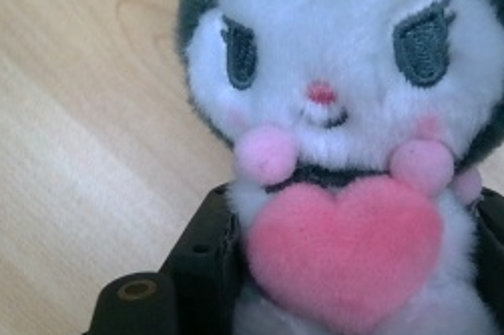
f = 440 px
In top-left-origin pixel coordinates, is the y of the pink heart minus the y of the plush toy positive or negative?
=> positive
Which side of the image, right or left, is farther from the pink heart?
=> left
